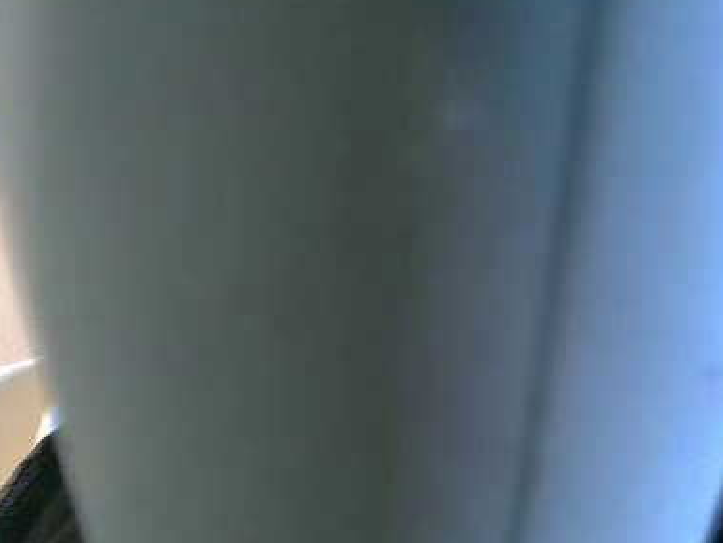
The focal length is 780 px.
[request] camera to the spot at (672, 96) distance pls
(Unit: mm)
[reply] Depth: 61mm.
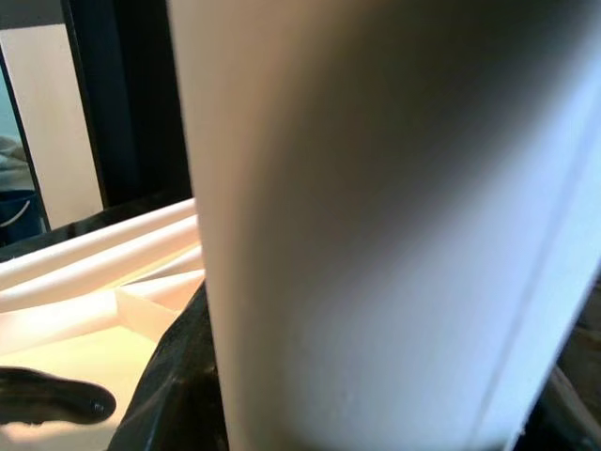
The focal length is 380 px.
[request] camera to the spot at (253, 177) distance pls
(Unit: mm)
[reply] Depth: 48mm.
